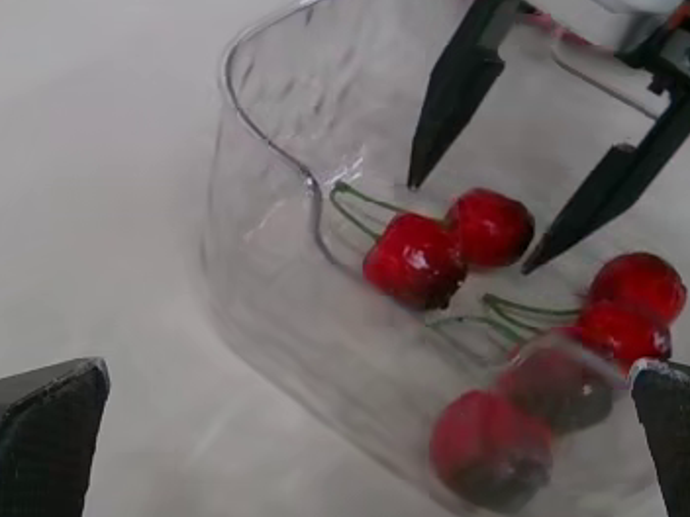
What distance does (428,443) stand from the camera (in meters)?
0.222

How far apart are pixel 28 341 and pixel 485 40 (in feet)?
0.542

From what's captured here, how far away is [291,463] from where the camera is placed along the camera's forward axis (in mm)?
207

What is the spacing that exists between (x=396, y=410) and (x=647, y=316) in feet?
0.283

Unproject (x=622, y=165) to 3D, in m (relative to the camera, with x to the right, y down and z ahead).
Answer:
(0.085, -0.028, 0.246)

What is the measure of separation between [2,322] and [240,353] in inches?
2.70

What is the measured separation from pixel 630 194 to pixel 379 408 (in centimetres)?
10.4

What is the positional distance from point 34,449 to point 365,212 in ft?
0.714

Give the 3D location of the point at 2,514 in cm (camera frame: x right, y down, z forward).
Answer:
(-3.1, 2.3, 6.5)

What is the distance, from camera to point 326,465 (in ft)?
0.686

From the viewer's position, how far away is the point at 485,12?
24.5 cm

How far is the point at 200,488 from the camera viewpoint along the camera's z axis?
194 mm

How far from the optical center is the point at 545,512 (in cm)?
21.4

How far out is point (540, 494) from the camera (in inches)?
8.45

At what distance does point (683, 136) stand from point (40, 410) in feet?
0.688

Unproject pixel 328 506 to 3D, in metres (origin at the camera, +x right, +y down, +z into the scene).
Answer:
(-0.004, 0.066, 0.200)

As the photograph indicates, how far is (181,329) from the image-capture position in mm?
229

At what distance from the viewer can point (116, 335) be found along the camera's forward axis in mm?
221
